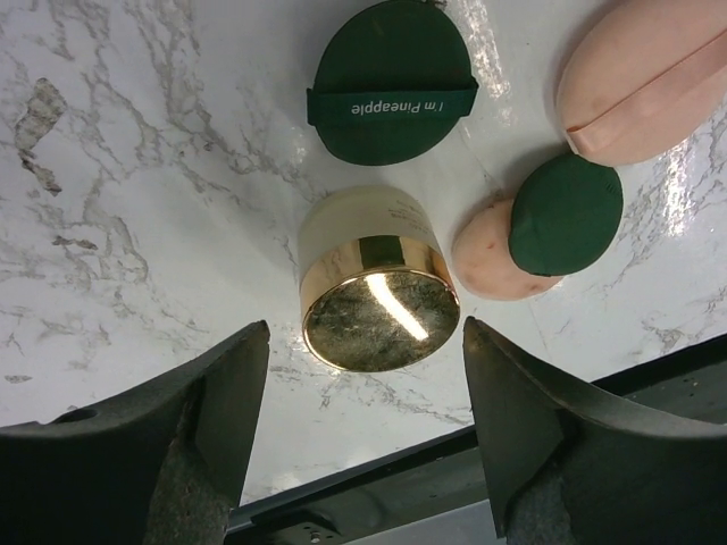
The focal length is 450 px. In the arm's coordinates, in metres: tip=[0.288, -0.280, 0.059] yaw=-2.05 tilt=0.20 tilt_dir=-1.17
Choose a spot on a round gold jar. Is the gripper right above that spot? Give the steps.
Round gold jar: pixel (379, 303)
Spot straight below the gripper: (363, 322)
Gap right in the picture ~ 0.006 m
Gap up in the picture ~ 0.009 m
Picture right, in the arm's axes = (cos(yaw), sin(yaw)) = (cos(-2.05), sin(-2.05)) = (-0.461, -0.887)
Picture up, in the arm's axes = (-sin(yaw), cos(yaw)) = (0.887, -0.461)
Move = gap right * picture right + gap up * picture up = 0.006 * (-0.461, -0.887) + 0.009 * (0.887, -0.461) = (0.005, -0.009) m
Target = tip + move = (0.288, -0.280) + (0.005, -0.009) = (0.293, -0.289) m
Length of the move = sqrt(0.005**2 + (-0.009)**2) = 0.010 m
Lined up (within 0.02 m)? 0.010 < 0.02, so yes
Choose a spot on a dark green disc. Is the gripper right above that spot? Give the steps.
Dark green disc: pixel (569, 203)
Spot straight below the gripper: (363, 322)
Gap right in the picture ~ 0.082 m
Gap up in the picture ~ 0.022 m
Picture right, in the arm's axes = (cos(yaw), sin(yaw)) = (cos(-2.05), sin(-2.05)) = (-0.461, -0.887)
Picture up, in the arm's axes = (-sin(yaw), cos(yaw)) = (0.887, -0.461)
Move = gap right * picture right + gap up * picture up = 0.082 * (-0.461, -0.887) + 0.022 * (0.887, -0.461) = (-0.018, -0.083) m
Target = tip + move = (0.288, -0.280) + (-0.018, -0.083) = (0.270, -0.363) m
Length of the move = sqrt((-0.018)**2 + (-0.083)**2) = 0.085 m
Lined up (within 0.02 m)? 0.085 >= 0.02, so no
